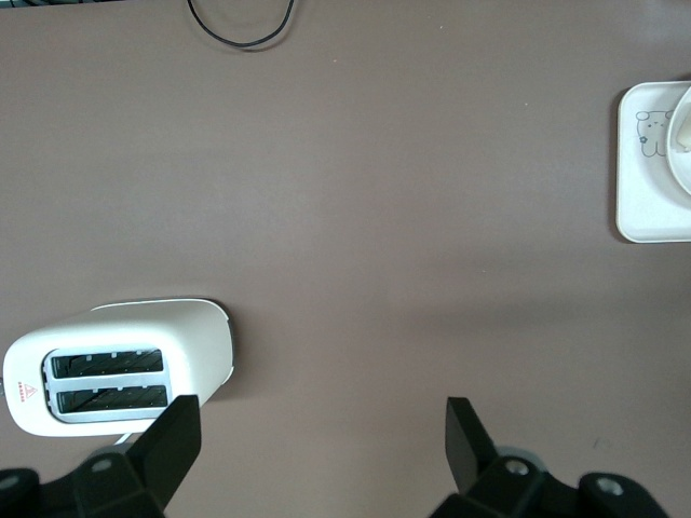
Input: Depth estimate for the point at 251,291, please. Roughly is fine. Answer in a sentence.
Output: The point at 251,291 is at a depth of 619 mm.
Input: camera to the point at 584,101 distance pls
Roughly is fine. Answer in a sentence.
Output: From where the picture was taken, the point at 584,101 is about 587 mm away.
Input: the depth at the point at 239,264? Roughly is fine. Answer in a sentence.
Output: The camera sees the point at 239,264 at a depth of 616 mm.
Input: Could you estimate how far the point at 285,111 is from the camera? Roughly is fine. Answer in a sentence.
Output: Measured from the camera, the point at 285,111 is 596 mm away.
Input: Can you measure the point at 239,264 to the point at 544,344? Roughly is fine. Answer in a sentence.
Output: The point at 239,264 and the point at 544,344 sit about 467 mm from each other.
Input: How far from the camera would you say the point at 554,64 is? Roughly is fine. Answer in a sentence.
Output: From the lens, the point at 554,64 is about 584 mm away.
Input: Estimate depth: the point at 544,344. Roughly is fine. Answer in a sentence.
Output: Looking through the camera, the point at 544,344 is about 617 mm away.
